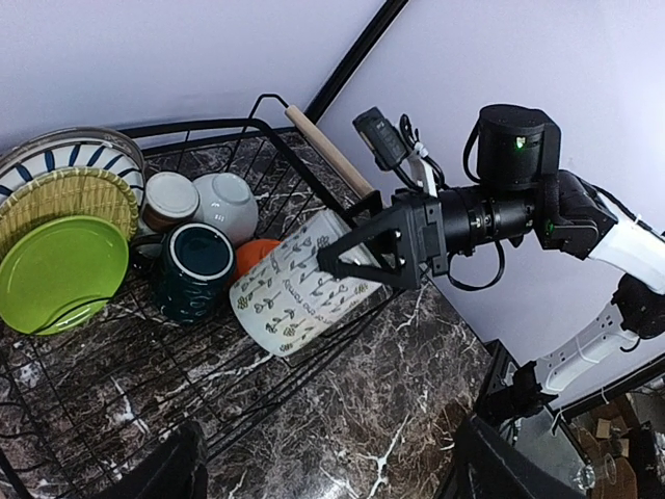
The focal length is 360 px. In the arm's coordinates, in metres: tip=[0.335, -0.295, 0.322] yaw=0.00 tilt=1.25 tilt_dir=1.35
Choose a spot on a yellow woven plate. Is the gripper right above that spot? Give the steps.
Yellow woven plate: at (65, 191)
Where the gripper would land: (163, 484)
Offset right in the picture ~ -0.171 m
Offset up in the picture ~ 0.188 m
Picture right, in the arm's axes = (cos(yaw), sin(yaw)) = (cos(0.00), sin(0.00)) = (1.000, 0.000)
Picture up, in the arm's axes = (-sin(yaw), cos(yaw)) = (0.000, 1.000)
Move = offset right * picture right + offset up * picture up = -0.171 * (1.000, 0.000) + 0.188 * (0.000, 1.000) = (-0.171, 0.188) m
Target = tip + move = (0.335, -0.295) + (-0.171, 0.188) = (0.164, -0.107) m
Length of the move = sqrt((-0.171)**2 + 0.188**2) = 0.254 m
Lined up (within 0.02 m)? 0.254 >= 0.02, so no
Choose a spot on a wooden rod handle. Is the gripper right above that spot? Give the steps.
Wooden rod handle: at (334, 156)
Where the gripper would land: (163, 484)
Offset right in the picture ~ 0.078 m
Offset up in the picture ~ 0.362 m
Picture right, in the arm's axes = (cos(yaw), sin(yaw)) = (cos(0.00), sin(0.00)) = (1.000, 0.000)
Picture up, in the arm's axes = (-sin(yaw), cos(yaw)) = (0.000, 1.000)
Move = offset right * picture right + offset up * picture up = 0.078 * (1.000, 0.000) + 0.362 * (0.000, 1.000) = (0.078, 0.362) m
Target = tip + move = (0.335, -0.295) + (0.078, 0.362) = (0.413, 0.067) m
Length of the move = sqrt(0.078**2 + 0.362**2) = 0.370 m
Lined up (within 0.02 m)? 0.370 >= 0.02, so no
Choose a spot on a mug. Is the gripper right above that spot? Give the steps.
Mug: at (285, 301)
Where the gripper would land: (163, 484)
Offset right in the picture ~ 0.042 m
Offset up in the picture ~ 0.145 m
Picture right, in the arm's axes = (cos(yaw), sin(yaw)) = (cos(0.00), sin(0.00)) = (1.000, 0.000)
Picture up, in the arm's axes = (-sin(yaw), cos(yaw)) = (0.000, 1.000)
Move = offset right * picture right + offset up * picture up = 0.042 * (1.000, 0.000) + 0.145 * (0.000, 1.000) = (0.042, 0.145) m
Target = tip + move = (0.335, -0.295) + (0.042, 0.145) = (0.377, -0.150) m
Length of the move = sqrt(0.042**2 + 0.145**2) = 0.151 m
Lined up (within 0.02 m)? 0.151 >= 0.02, so no
